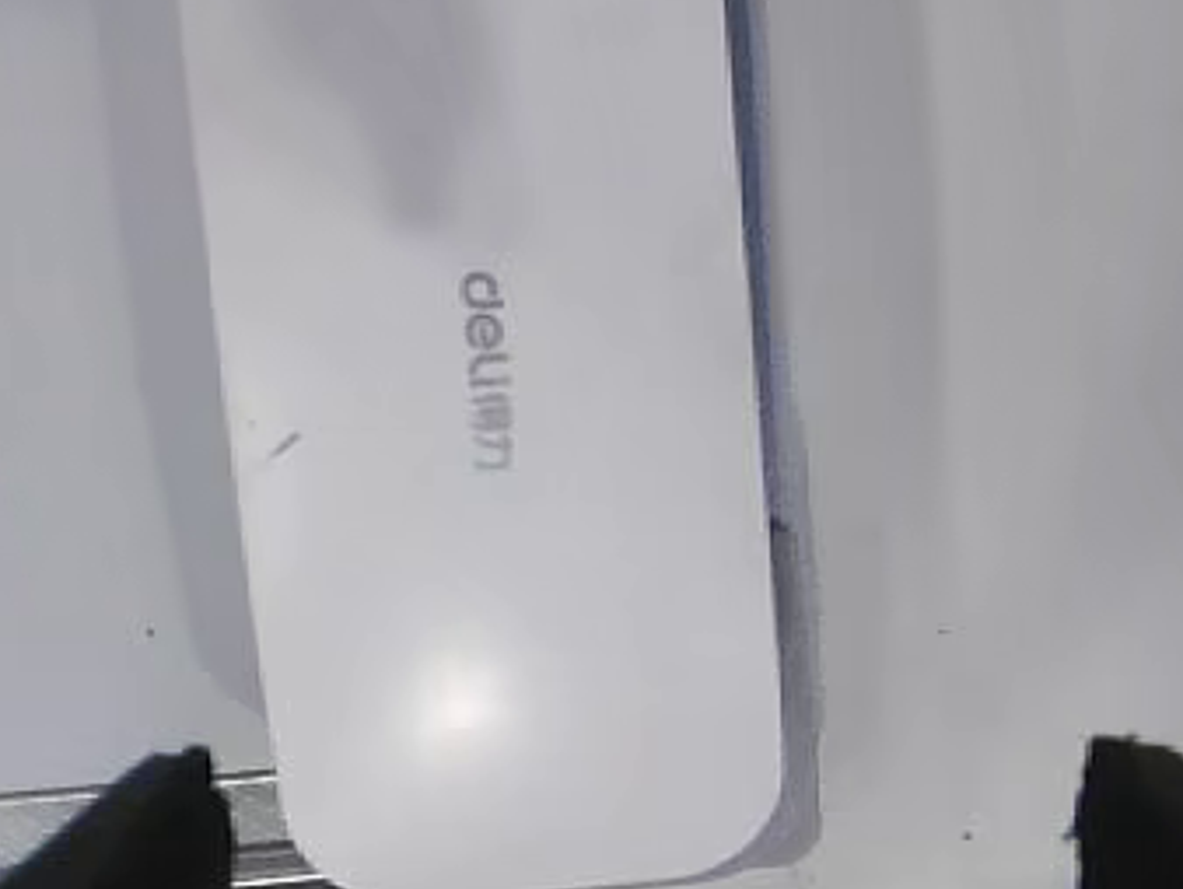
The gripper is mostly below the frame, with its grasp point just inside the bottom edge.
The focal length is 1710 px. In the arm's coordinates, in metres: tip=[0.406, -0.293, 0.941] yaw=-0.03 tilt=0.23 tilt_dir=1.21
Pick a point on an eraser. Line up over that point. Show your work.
Eraser: pixel (477, 351)
Where the gripper would land: (581, 563)
Error right in the image ≈ -0.012 m
Error up in the image ≈ 0.026 m
Image right, in the arm's axes = (cos(yaw), sin(yaw)) = (cos(-0.03), sin(-0.03)) = (1.000, -0.030)
Image up, in the arm's axes = (-sin(yaw), cos(yaw)) = (0.030, 1.000)
Move = error right · image right + error up · image up = -0.012 · (1.000, -0.030) + 0.026 · (0.030, 1.000) = (-0.011, 0.026) m
Target = tip + move = (0.406, -0.293) + (-0.011, 0.026) = (0.395, -0.267) m
Length of the move = √((-0.011)² + 0.026²) = 0.028 m
Already lined up (within 0.02 m)? 0.028 ≥ 0.02, so no
